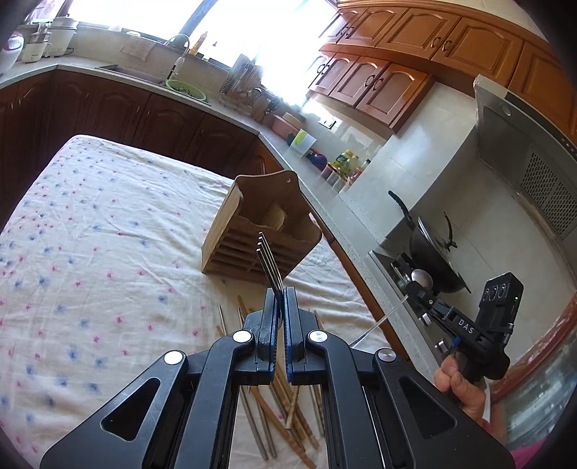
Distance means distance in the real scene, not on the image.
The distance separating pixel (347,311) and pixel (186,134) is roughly 1.23m.
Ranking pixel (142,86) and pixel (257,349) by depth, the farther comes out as pixel (142,86).
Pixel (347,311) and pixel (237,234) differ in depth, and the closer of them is pixel (237,234).
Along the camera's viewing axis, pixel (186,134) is 1.13m out.
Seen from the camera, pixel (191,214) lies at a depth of 0.41m.
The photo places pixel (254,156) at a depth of 1.26m.
